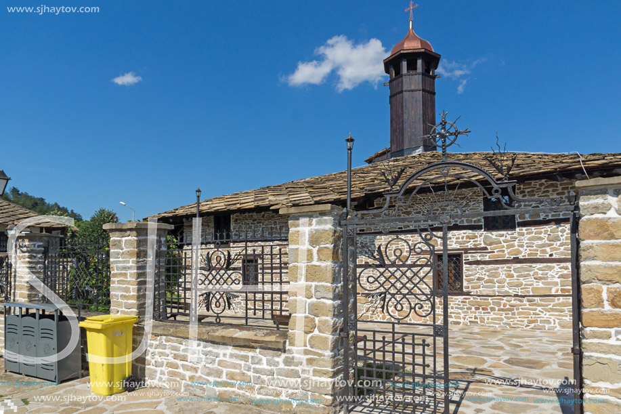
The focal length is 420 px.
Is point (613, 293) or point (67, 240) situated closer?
point (613, 293)

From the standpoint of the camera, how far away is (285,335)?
4.82 metres

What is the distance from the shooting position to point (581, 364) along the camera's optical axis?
353 cm

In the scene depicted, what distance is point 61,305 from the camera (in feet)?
21.6

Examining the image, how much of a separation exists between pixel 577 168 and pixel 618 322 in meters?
6.56

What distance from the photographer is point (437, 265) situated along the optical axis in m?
4.30

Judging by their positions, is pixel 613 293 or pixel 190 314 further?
pixel 190 314

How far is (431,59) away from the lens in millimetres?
15695

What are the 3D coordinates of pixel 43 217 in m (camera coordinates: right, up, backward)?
(-5.74, -0.22, -8.98)

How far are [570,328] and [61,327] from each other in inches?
419

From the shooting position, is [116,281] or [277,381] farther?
[116,281]

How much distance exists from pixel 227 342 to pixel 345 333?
1.55 metres

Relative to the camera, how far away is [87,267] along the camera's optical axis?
713 centimetres

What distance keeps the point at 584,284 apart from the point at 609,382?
763mm

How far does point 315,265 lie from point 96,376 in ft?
11.4

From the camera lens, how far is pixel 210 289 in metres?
5.88

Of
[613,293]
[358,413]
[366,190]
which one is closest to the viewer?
[613,293]

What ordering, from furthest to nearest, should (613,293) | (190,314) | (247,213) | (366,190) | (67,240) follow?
(247,213) → (366,190) → (67,240) → (190,314) → (613,293)

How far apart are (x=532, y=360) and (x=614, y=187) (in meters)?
4.72

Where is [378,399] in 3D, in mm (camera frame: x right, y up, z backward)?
(805, -2265, -4922)

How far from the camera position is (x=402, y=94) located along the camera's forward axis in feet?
51.0

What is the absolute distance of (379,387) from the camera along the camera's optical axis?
4.88 meters

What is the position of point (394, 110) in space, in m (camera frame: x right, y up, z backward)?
(3.20, 3.66, -15.91)
